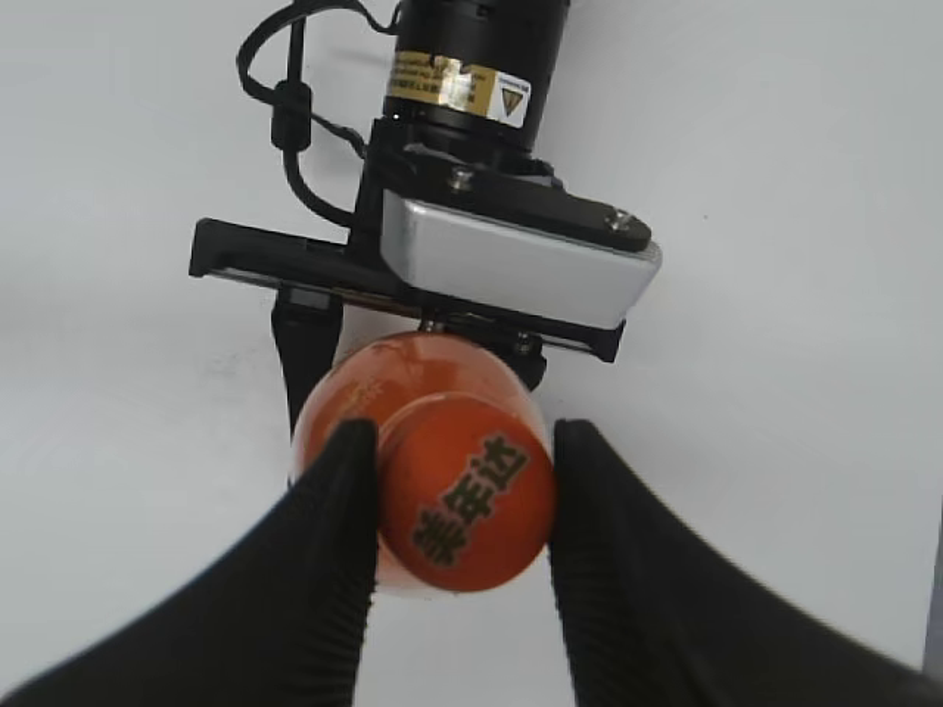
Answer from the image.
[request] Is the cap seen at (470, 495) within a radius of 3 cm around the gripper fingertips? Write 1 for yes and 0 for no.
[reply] 1
